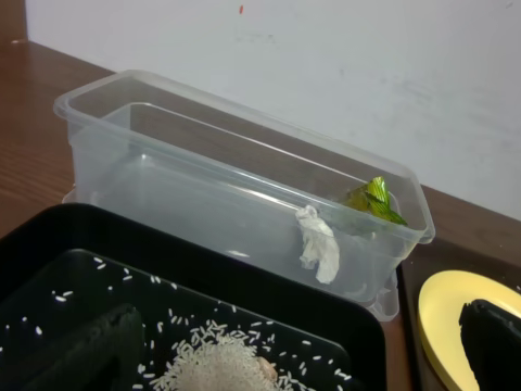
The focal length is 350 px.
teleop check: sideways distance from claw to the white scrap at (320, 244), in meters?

0.017 m to the right

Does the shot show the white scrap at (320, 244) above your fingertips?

yes

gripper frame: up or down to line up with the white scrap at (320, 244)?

down

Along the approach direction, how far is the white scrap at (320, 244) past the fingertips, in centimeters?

approx. 17.5 cm

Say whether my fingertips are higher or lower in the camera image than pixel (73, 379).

higher

